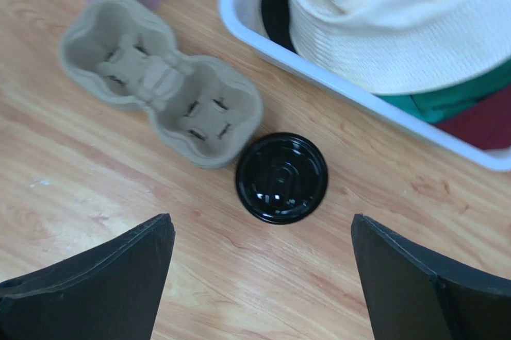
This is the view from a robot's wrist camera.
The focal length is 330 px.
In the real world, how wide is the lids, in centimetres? 9.5 cm
